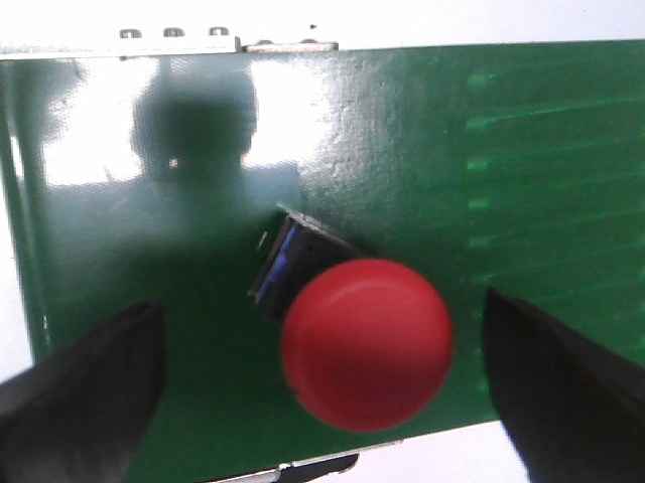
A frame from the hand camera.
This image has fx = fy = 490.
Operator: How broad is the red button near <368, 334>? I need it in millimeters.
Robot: 44 mm
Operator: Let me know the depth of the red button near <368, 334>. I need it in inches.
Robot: 4.9 in
